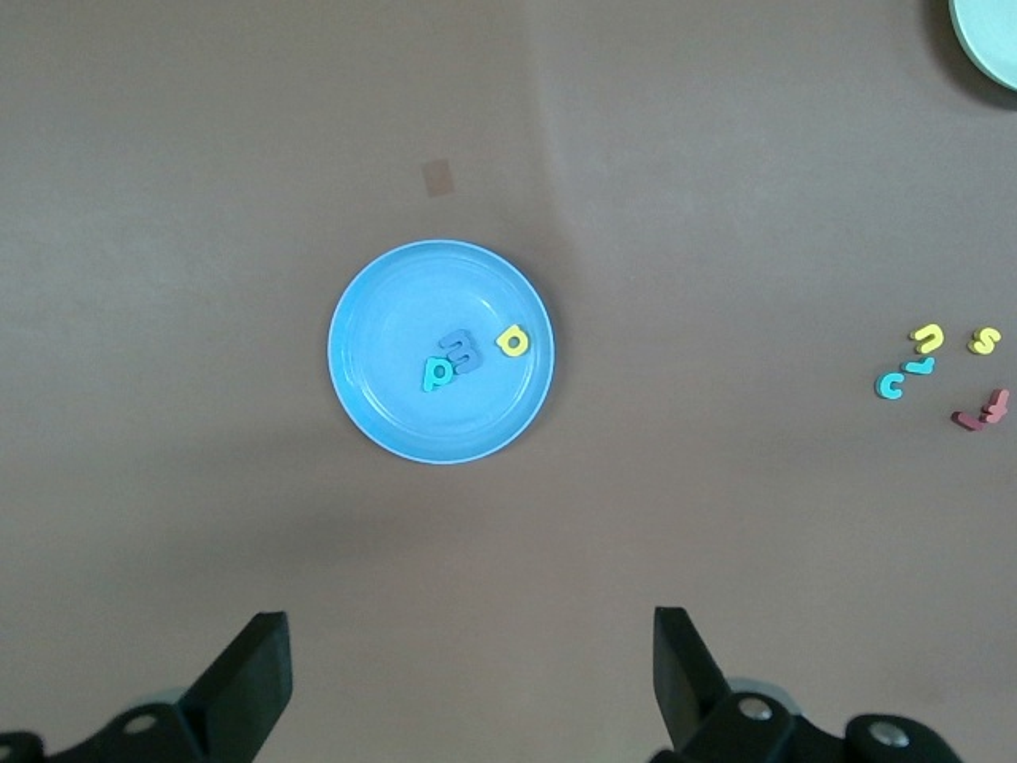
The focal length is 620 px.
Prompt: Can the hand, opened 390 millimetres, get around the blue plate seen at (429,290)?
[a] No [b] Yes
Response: b

